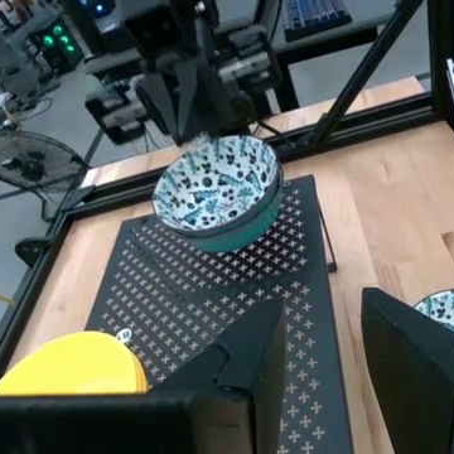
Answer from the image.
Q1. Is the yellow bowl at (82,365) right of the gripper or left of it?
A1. left

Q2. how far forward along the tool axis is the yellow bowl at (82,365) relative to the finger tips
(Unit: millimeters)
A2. 130

